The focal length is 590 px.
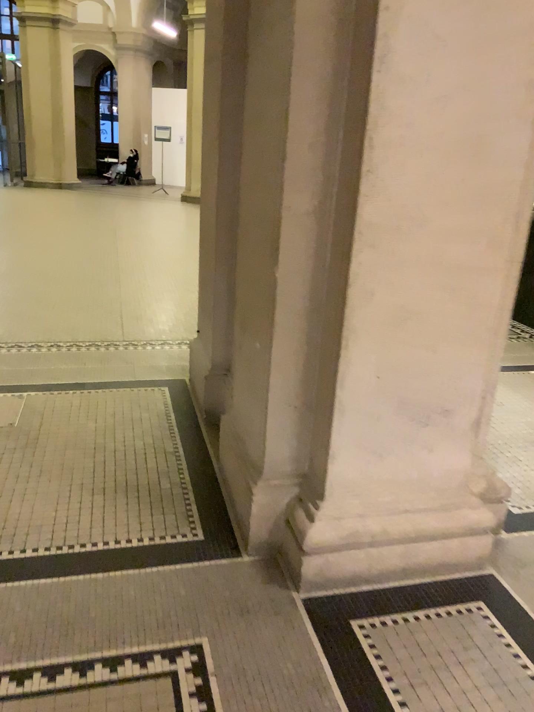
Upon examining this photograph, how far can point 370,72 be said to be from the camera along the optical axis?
1.55 meters

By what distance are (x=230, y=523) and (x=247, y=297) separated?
87 cm

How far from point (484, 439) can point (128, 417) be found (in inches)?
72.4

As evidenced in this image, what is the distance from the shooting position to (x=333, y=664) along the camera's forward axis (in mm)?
1676

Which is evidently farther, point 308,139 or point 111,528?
point 111,528

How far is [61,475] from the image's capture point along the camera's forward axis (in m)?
2.52

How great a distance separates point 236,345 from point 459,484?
974 mm

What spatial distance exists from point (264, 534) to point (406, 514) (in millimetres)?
503

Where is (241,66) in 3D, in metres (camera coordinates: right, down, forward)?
(-0.11, -1.24, 2.61)

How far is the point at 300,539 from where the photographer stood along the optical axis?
1.98 metres

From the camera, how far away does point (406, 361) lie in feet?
6.12

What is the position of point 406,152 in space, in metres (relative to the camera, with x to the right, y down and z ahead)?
(0.39, -0.54, 1.64)

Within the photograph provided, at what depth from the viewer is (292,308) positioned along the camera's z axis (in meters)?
1.89

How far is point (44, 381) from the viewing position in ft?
11.5

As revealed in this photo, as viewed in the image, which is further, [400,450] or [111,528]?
[111,528]

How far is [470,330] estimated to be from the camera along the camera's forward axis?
1881 millimetres

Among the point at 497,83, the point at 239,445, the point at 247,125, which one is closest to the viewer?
the point at 497,83

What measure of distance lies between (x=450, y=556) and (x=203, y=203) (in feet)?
6.83

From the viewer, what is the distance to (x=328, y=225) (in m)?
1.84

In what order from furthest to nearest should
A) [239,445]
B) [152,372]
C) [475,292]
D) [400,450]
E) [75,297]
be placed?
[75,297] → [152,372] → [239,445] → [400,450] → [475,292]

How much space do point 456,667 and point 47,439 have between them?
200 cm

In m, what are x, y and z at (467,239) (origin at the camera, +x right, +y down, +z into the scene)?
(0.60, -0.33, 1.77)

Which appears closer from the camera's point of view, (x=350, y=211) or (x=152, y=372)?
(x=350, y=211)
